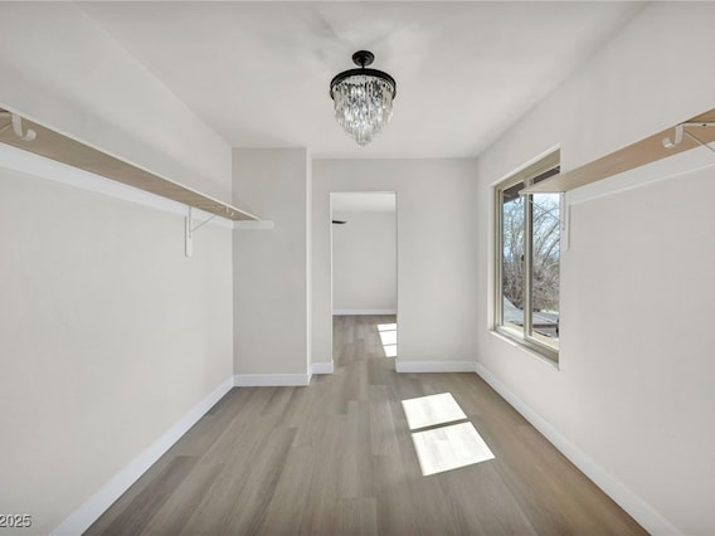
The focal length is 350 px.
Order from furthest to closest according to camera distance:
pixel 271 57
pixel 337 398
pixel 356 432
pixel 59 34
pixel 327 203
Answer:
pixel 327 203
pixel 337 398
pixel 356 432
pixel 271 57
pixel 59 34

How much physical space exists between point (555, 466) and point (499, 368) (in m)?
1.27

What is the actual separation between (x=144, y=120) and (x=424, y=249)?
294 centimetres

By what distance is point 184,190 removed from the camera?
204cm

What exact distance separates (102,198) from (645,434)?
2937 mm

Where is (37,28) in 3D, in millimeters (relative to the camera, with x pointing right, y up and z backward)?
(-1347, 1009, -1474)

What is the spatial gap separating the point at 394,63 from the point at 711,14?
4.56ft

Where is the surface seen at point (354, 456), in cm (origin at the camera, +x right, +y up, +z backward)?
(-2, -126, -231)

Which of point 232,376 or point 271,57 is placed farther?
point 232,376

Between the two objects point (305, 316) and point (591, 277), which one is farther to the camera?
point (305, 316)

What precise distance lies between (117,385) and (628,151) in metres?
2.70

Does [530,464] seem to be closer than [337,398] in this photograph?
Yes

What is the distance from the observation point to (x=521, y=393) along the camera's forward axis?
2.90 meters

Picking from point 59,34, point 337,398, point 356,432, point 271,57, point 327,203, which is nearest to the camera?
point 59,34

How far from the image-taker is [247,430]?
106 inches

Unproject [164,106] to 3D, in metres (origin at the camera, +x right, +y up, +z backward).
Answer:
(-1.31, 1.10, -2.37)

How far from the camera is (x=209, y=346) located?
3118 mm

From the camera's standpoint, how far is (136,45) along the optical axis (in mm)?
1919

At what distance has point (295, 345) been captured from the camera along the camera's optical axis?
3668 millimetres

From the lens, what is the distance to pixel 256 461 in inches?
89.5

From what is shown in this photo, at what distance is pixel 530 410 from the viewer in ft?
8.98

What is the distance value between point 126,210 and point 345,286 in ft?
23.8

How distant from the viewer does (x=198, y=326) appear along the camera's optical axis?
9.49 feet
